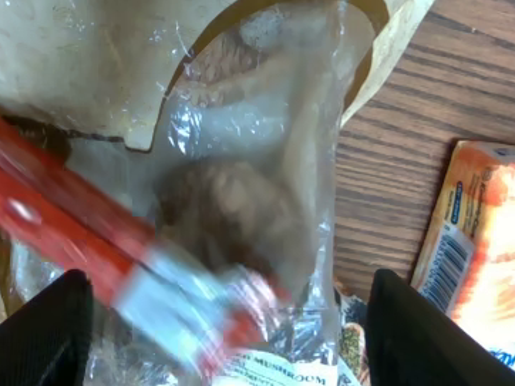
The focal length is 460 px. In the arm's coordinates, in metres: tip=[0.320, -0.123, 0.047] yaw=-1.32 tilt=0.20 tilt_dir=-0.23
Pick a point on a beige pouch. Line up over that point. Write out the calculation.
Beige pouch: pixel (182, 61)
Going straight down, the gripper lands at: (213, 247)
Gap right in the picture: about -0.007 m
Gap up in the picture: about 0.044 m
Picture right, in the arm's axes = (cos(yaw), sin(yaw)) = (cos(-1.32), sin(-1.32)) = (0.248, -0.969)
Picture up, in the arm's axes = (-sin(yaw), cos(yaw)) = (0.969, 0.248)
Move = gap right * picture right + gap up * picture up = -0.007 * (0.248, -0.969) + 0.044 * (0.969, 0.248) = (0.041, 0.018) m
New position = tip + move = (0.320, -0.123) + (0.041, 0.018) = (0.361, -0.105) m
Distance to move = sqrt(0.041^2 + 0.018^2) = 0.045 m
Lined up to begin with (within 0.02 m)? 0.045 >= 0.02, so no
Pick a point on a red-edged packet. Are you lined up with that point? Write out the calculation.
Red-edged packet: pixel (26, 217)
Going straight down, the gripper lands at: (213, 247)
Gap right in the picture: about -0.046 m
Gap up in the picture: about 0.006 m
Picture right, in the arm's axes = (cos(yaw), sin(yaw)) = (cos(-1.32), sin(-1.32)) = (0.248, -0.969)
Picture up, in the arm's axes = (-sin(yaw), cos(yaw)) = (0.969, 0.248)
Move = gap right * picture right + gap up * picture up = -0.046 * (0.248, -0.969) + 0.006 * (0.969, 0.248) = (-0.006, 0.046) m
New position = tip + move = (0.320, -0.123) + (-0.006, 0.046) = (0.314, -0.077) m
Distance to move = sqrt((-0.006)^2 + 0.046^2) = 0.046 m
Lined up (within 0.02 m)? 0.046 >= 0.02, so no
